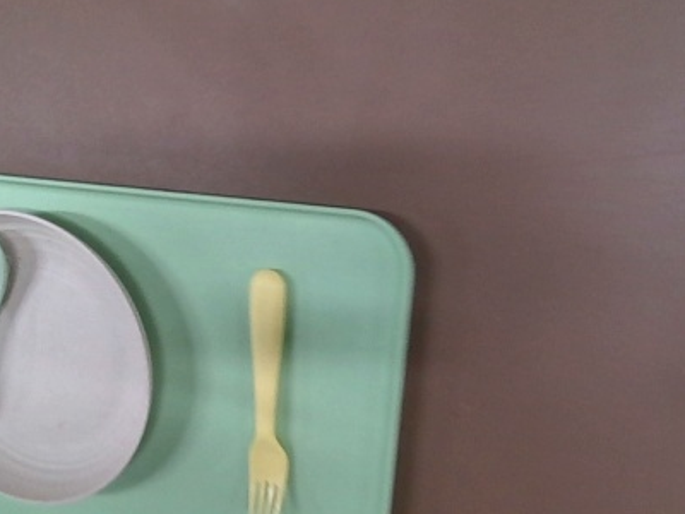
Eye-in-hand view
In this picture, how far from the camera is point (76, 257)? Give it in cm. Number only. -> 42.9
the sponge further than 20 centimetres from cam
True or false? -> No sponge visible.
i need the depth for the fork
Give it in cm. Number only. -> 39.9
